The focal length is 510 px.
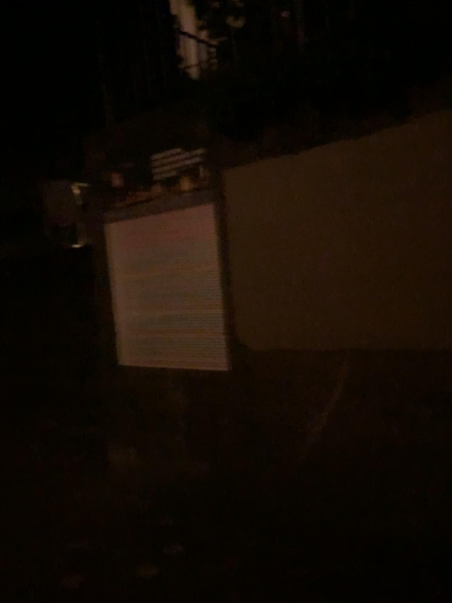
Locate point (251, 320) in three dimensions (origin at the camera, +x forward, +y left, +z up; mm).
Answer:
(2596, -138, -131)

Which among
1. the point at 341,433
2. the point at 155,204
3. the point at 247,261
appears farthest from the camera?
the point at 155,204

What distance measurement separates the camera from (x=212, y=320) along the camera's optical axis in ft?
9.00

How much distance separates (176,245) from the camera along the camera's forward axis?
9.30 feet

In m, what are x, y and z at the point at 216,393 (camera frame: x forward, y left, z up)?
(2.77, 0.05, -0.54)

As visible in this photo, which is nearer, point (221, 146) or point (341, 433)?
point (341, 433)

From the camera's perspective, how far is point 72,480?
3.56 metres

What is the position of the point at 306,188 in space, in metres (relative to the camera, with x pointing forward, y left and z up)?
(2.35, -0.38, 0.49)

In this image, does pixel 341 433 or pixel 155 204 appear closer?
pixel 341 433

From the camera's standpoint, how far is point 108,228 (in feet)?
10.3

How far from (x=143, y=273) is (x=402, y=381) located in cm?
158

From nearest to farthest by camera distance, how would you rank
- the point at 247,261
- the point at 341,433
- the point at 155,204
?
1. the point at 341,433
2. the point at 247,261
3. the point at 155,204

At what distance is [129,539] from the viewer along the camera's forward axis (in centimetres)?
274

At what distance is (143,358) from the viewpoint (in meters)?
3.06

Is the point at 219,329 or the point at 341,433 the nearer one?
the point at 341,433

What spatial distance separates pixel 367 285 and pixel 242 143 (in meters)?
0.94

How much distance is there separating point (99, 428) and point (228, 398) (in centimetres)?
114

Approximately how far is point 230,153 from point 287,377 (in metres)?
1.16

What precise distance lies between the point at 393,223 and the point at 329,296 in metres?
0.43

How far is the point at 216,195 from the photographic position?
265cm

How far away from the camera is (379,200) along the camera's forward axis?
2158 millimetres

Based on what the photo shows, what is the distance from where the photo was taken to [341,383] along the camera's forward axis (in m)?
2.33

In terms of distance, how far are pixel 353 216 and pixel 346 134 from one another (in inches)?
14.3
